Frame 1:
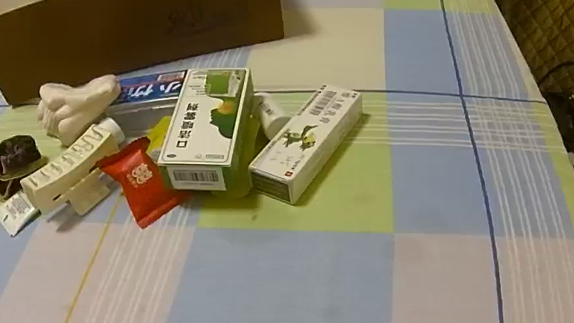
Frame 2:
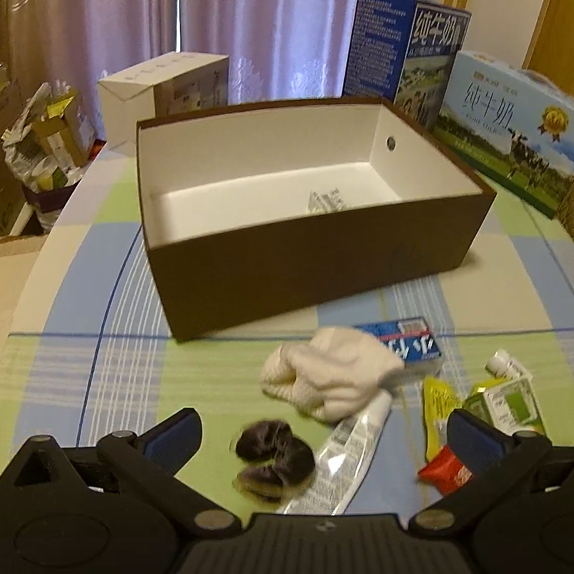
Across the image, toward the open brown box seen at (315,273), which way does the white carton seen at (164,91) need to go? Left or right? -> right
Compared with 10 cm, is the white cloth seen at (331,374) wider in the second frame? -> No.
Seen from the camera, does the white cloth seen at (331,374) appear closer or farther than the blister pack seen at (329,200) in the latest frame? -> closer
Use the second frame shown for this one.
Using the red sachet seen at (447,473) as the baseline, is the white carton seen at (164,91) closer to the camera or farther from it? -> farther
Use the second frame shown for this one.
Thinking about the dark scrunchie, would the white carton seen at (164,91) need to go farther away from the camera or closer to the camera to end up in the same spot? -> closer
